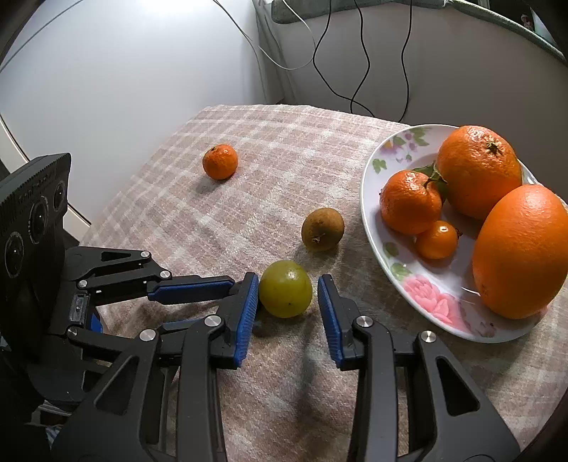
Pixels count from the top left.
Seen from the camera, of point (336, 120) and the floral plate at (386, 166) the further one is point (336, 120).
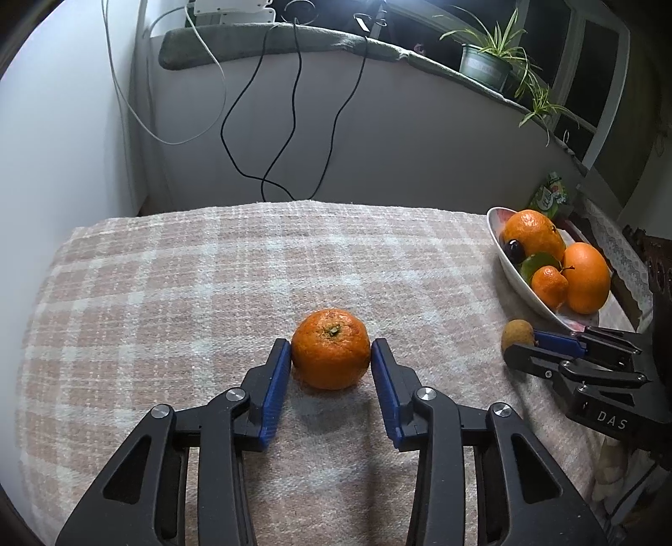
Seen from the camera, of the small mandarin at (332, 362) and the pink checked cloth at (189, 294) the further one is the pink checked cloth.
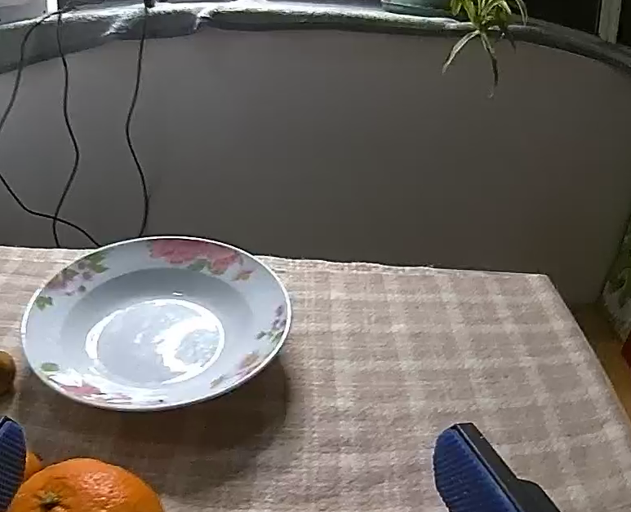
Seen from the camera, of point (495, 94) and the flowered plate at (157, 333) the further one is point (495, 94).
